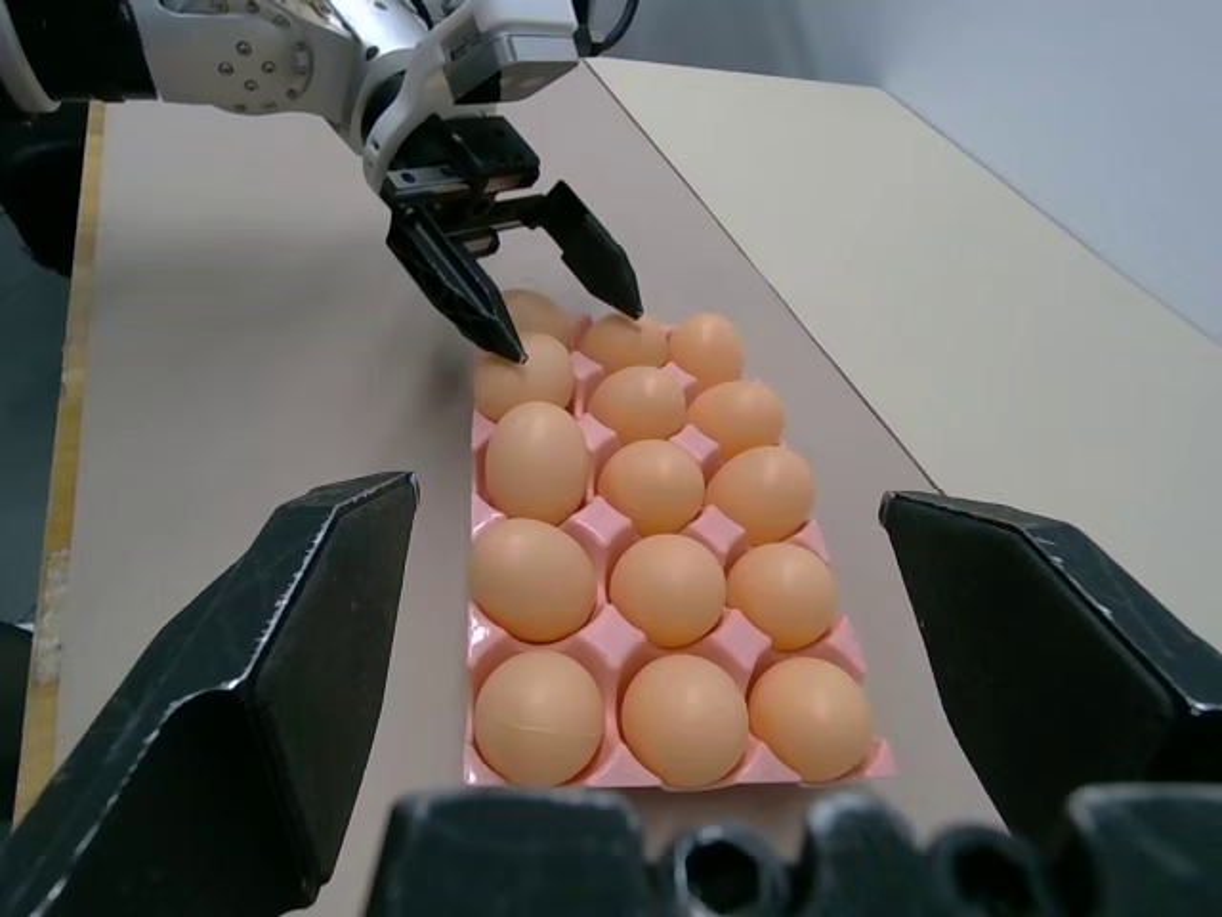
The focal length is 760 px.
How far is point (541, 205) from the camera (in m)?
0.355
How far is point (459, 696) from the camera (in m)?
0.257
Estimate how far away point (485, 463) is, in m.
0.283
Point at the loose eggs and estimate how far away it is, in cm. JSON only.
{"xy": [652, 575], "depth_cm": 25.5}
